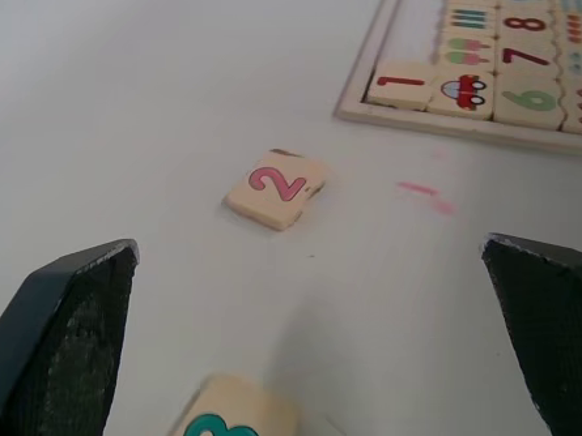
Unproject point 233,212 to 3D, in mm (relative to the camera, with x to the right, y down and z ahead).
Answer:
(-22, -2, 197)

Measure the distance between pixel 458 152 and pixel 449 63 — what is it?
0.204ft

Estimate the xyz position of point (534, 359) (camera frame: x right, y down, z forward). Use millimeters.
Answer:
(40, 24, 88)

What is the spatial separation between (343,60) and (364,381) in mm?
178

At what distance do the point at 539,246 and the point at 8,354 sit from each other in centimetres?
8.4

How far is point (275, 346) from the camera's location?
0.517 ft

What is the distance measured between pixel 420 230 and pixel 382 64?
0.352ft

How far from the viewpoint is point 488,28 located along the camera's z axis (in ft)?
0.918

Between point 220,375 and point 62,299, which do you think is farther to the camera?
point 220,375

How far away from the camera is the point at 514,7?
296mm

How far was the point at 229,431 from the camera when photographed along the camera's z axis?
138mm

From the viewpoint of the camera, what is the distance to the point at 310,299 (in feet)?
0.556

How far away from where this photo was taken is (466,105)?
0.231m

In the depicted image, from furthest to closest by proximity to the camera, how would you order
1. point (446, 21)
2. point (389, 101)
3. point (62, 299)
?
point (446, 21)
point (389, 101)
point (62, 299)

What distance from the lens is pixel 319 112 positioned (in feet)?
0.788

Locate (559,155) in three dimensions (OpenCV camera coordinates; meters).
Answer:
(0.109, -0.025, 0.214)

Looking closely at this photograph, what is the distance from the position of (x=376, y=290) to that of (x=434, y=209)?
4.5 cm

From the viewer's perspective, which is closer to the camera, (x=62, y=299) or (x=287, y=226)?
(x=62, y=299)

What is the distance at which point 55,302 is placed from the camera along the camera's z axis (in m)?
0.067

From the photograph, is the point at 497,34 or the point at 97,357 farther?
the point at 497,34

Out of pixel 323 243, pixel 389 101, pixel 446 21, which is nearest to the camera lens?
pixel 323 243

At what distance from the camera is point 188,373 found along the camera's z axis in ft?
0.498

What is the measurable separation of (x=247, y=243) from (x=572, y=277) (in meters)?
0.123
